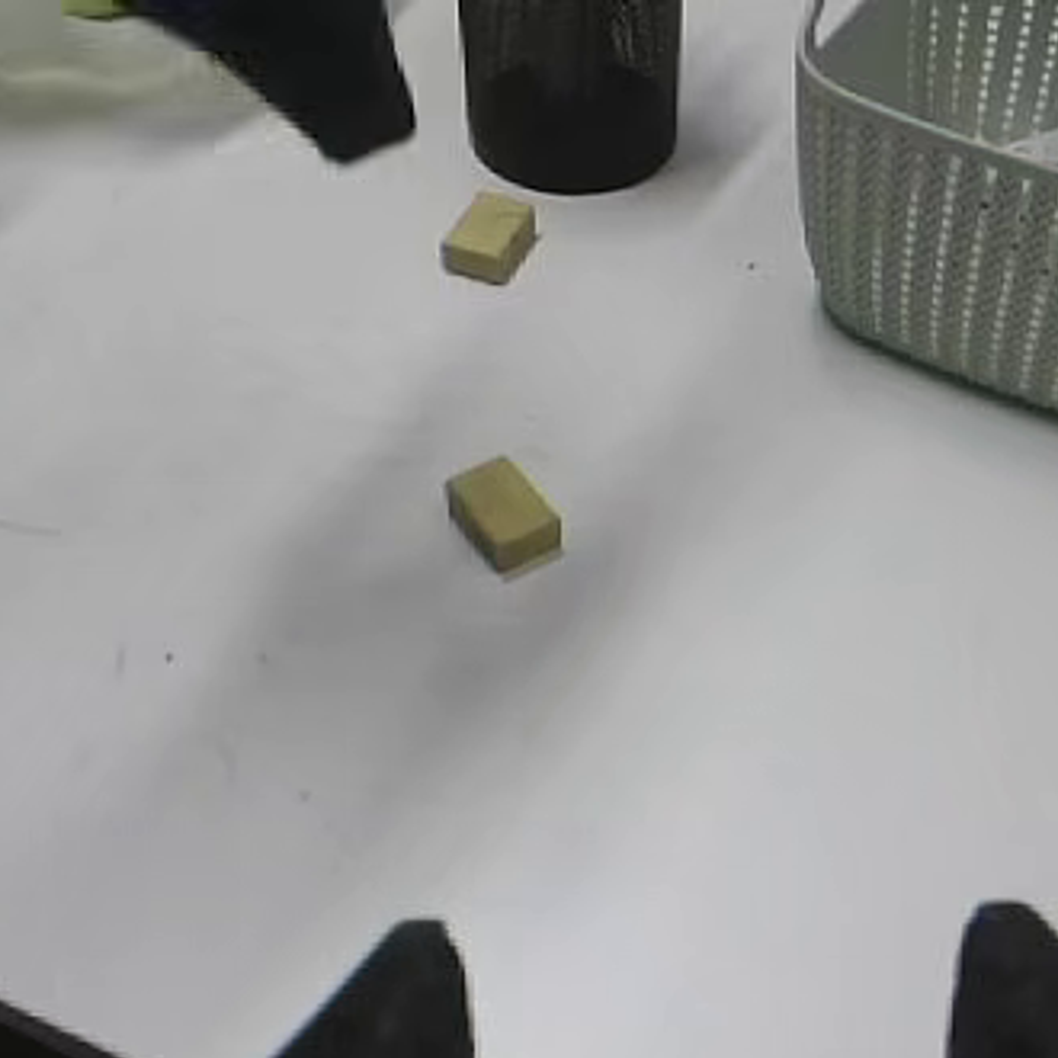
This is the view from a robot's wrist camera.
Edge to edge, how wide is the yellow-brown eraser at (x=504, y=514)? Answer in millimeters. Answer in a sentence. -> In reality, the yellow-brown eraser at (x=504, y=514) is 24 millimeters wide.
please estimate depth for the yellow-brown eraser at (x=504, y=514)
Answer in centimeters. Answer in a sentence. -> Relative to the camera, the yellow-brown eraser at (x=504, y=514) sits at a depth of 44.6 centimeters.
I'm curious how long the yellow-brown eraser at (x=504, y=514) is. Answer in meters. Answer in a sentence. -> At full length, the yellow-brown eraser at (x=504, y=514) measures close to 0.035 meters.
